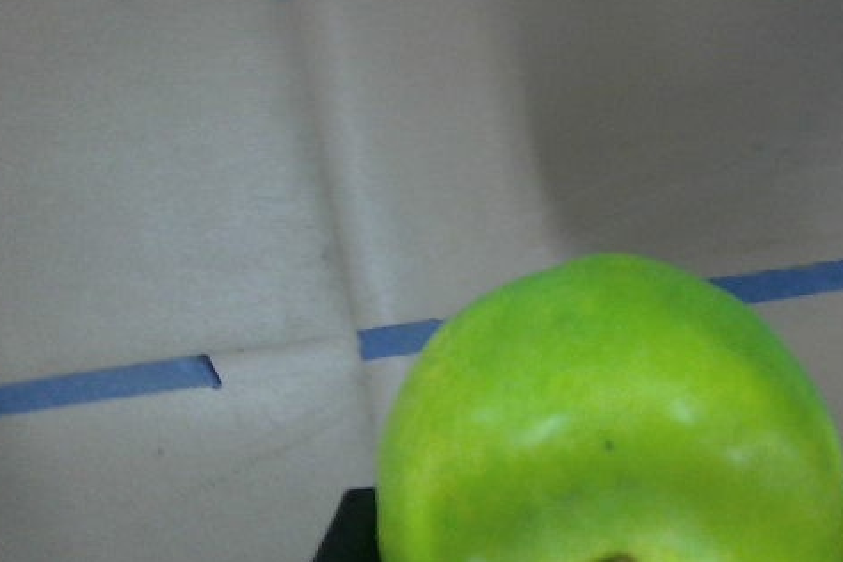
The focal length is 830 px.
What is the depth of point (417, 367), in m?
0.14
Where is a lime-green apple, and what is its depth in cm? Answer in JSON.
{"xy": [610, 456], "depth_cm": 12.0}
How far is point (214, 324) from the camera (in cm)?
23.6
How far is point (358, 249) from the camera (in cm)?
23.1
